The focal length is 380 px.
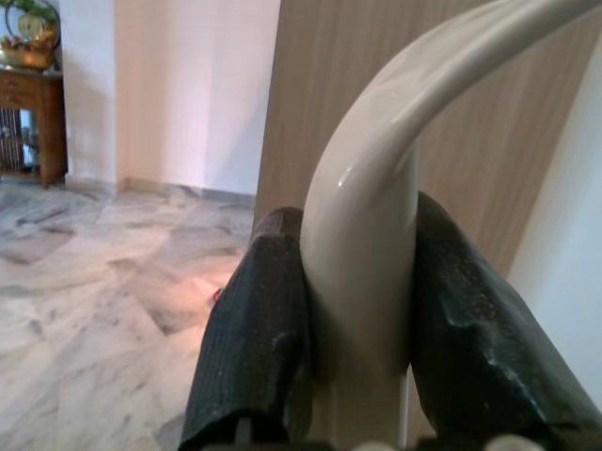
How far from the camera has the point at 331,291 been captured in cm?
6.5

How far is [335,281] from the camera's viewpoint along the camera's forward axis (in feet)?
0.210

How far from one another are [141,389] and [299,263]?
1.168 m

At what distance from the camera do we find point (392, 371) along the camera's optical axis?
7.1 centimetres

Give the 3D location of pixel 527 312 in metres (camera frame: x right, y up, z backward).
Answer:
(0.039, -0.016, -0.065)

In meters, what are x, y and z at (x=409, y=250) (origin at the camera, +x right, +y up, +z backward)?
(0.018, -0.005, -0.062)

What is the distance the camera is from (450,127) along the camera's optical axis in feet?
2.209

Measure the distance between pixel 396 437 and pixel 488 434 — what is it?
1.8 cm

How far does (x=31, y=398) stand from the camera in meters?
0.967

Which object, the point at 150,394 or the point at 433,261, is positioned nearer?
the point at 433,261

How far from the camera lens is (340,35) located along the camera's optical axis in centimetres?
62.5

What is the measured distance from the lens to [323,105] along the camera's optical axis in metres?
0.671

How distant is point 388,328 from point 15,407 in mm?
1217

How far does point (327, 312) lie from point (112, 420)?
1110 mm

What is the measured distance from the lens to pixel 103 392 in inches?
40.00

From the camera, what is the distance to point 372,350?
6.9 cm

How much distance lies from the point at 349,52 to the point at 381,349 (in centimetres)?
65.1

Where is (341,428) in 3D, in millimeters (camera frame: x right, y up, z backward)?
(8, -41, -75)
